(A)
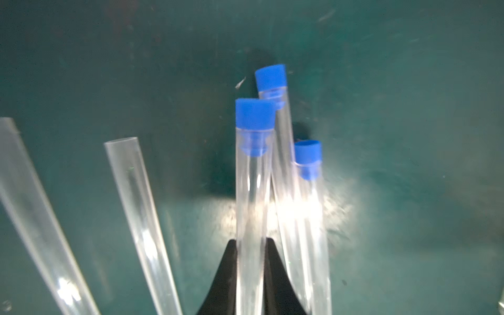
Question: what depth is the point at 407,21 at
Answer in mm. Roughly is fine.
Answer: The estimated depth of the point at 407,21 from the camera is 93 millimetres.

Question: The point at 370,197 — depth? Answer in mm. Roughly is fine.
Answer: Looking through the camera, the point at 370,197 is about 116 millimetres away.

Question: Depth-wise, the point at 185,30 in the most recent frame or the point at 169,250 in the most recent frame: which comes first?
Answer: Out of the point at 185,30 in the most recent frame and the point at 169,250 in the most recent frame, closest to the camera is the point at 185,30 in the most recent frame.

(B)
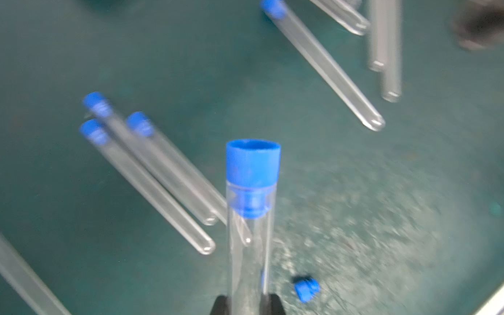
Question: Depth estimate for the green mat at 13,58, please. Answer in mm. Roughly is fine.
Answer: Measured from the camera, the green mat at 13,58 is 235 millimetres away.

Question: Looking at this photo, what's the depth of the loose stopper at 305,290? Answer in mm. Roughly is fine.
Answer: The loose stopper at 305,290 lies at roughly 215 millimetres from the camera.

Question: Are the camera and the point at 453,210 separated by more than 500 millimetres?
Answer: No

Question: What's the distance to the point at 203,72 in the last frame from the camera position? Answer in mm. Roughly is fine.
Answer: The point at 203,72 in the last frame appears at a camera distance of 241 millimetres.

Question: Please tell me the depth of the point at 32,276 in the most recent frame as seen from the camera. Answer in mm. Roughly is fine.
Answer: Along the camera's viewing axis, the point at 32,276 in the most recent frame is 212 millimetres out.

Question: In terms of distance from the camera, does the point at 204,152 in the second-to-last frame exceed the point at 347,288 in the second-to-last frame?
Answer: No

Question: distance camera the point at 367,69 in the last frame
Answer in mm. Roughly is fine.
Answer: The point at 367,69 in the last frame appears at a camera distance of 248 millimetres.

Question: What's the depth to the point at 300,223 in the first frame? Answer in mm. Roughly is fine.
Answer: The distance from the camera to the point at 300,223 in the first frame is 114 millimetres.

